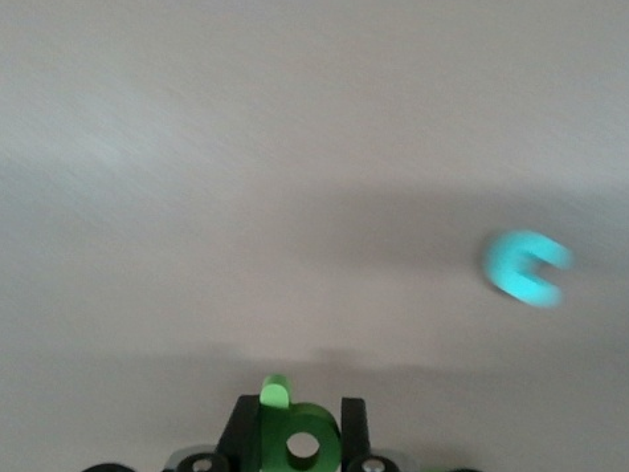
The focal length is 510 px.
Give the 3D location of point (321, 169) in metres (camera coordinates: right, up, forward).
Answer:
(0.003, 0.024, 0.189)

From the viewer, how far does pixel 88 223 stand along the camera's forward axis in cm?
19.4

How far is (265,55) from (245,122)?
0.025 meters

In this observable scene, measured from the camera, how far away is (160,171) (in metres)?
0.191

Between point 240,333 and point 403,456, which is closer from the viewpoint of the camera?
point 403,456

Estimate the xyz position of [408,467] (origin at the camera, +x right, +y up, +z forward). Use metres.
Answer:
(0.027, -0.067, 0.146)

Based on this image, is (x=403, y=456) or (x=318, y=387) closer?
(x=403, y=456)

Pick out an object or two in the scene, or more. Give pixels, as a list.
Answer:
- green letter (297,444)

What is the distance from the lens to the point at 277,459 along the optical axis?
0.484 ft

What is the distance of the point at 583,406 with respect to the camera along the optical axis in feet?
0.635

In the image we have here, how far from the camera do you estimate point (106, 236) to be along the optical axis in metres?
0.194

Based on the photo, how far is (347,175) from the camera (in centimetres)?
18.9

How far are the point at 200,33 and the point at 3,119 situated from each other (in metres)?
0.079

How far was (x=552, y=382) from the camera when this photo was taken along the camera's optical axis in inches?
7.61

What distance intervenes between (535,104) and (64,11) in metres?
0.173

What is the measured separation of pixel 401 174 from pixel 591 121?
72mm

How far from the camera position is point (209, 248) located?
0.634 ft
